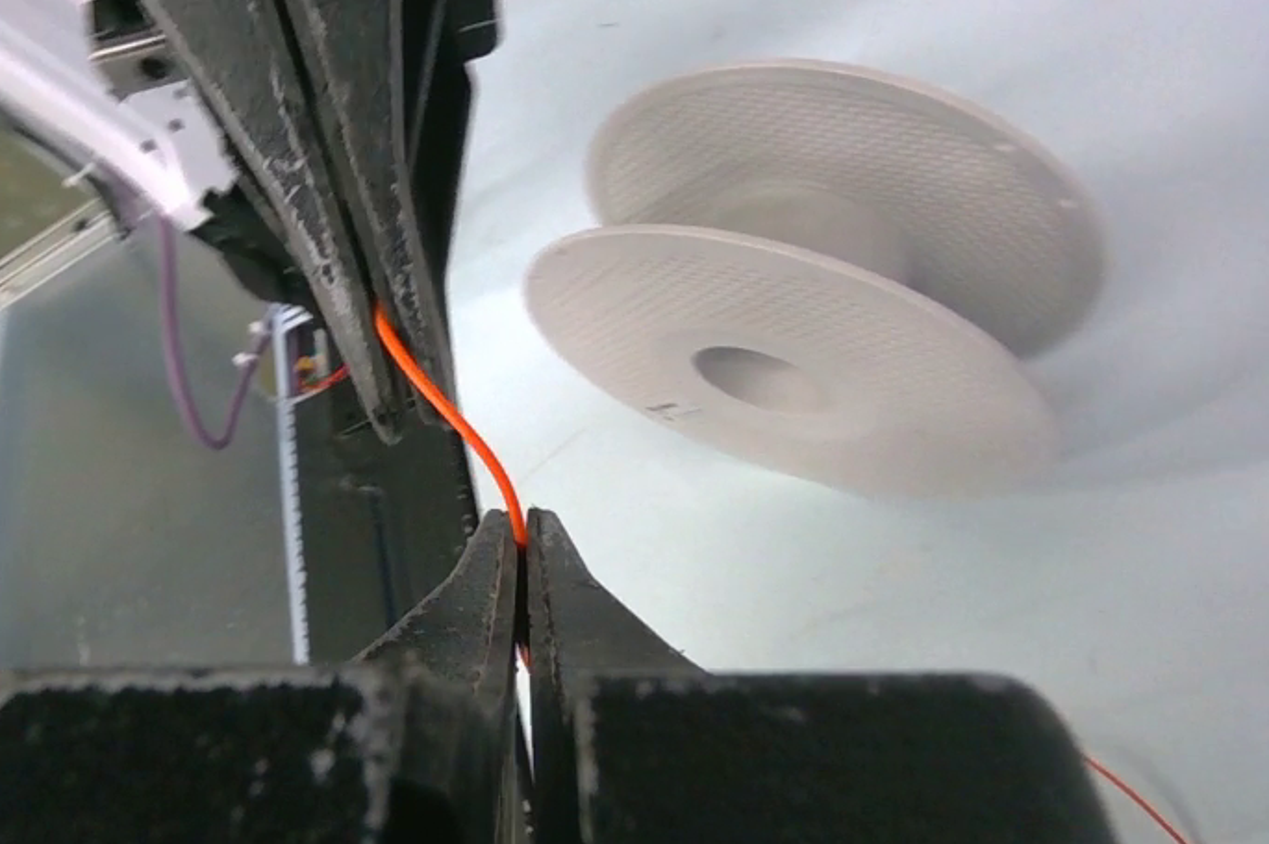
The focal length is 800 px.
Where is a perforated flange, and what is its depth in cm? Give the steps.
Location: (747, 134)
Edge pixels: (620, 108), (1101, 260)
Size in pixels = sqrt((1101 - 620)^2 + (260 - 108)^2) = 504 px
Actual size: about 16.8 cm
Distance = focal length * actual size / size in pixels = 800 * 16.8 / 504 = 26.7 cm
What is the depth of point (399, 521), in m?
0.48
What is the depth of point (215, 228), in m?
0.43
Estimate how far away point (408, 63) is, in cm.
13.1
